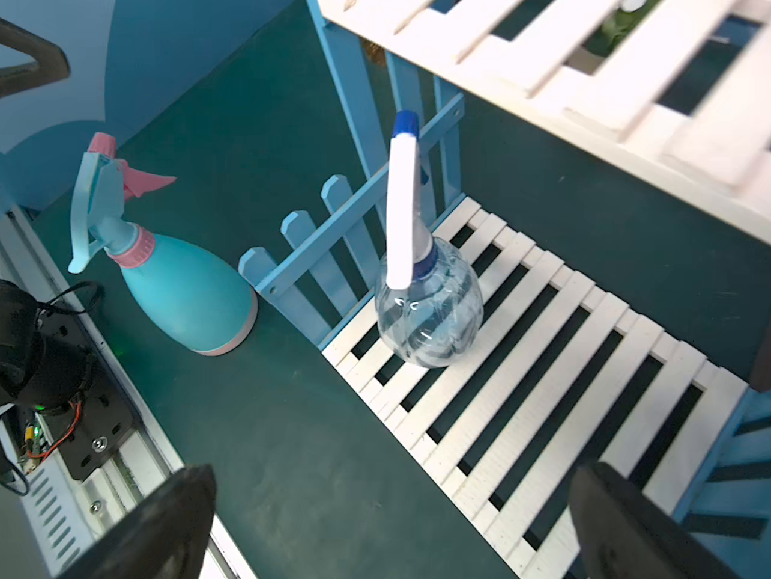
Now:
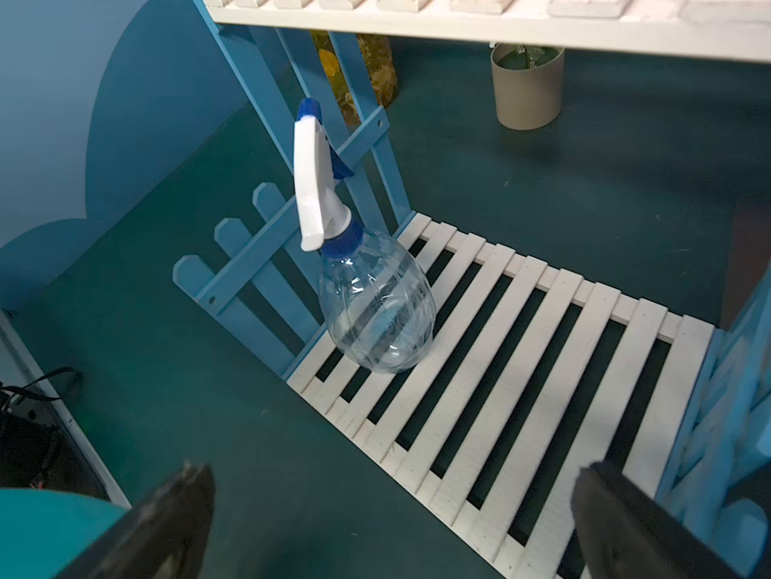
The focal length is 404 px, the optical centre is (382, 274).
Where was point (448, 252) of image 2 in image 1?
[496, 247]
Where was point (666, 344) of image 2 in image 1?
[698, 391]
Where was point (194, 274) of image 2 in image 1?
[259, 266]
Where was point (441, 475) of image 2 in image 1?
[467, 473]
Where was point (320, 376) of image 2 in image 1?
[356, 353]
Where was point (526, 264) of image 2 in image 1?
[574, 279]
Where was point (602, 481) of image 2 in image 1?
on the gripper
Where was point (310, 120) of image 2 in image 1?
[408, 141]
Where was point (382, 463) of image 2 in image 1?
[412, 450]
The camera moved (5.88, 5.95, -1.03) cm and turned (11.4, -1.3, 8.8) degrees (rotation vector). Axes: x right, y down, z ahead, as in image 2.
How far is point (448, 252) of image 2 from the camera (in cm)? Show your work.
Match in image 1: (496, 247)
Lens distortion: small
Without the rotation = (496, 247) rotated by (-11.4, 1.3, -8.8) degrees = (507, 309)
Disparity in x = 507 - 448 = 59 px
Pixels from centre = 507 - 382 = 125 px
Depth = (focal length * move right - pixels from centre * move ahead) / disparity = (404 * 5.88 - 125 * (-1.03)) / 59 = (2375.52 - (-128.75)) / 59 = 2504.27 / 59 = 42.4 cm
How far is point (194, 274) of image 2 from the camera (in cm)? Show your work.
Match in image 1: (259, 266)
Lens distortion: small
Without the rotation = (259, 266) rotated by (-11.4, 1.3, -8.8) degrees = (273, 365)
Disparity in y = 365 - 274 = 91 px
Pixels from centre = 365 - 274 = 91 px
Depth = (focal length * move down - pixels from centre * move ahead) / disparity = (404 * 5.95 - 91 * (-1.03)) / 91 = (2403.8 - (-93.73)) / 91 = 2497.53 / 91 = 27.4 cm
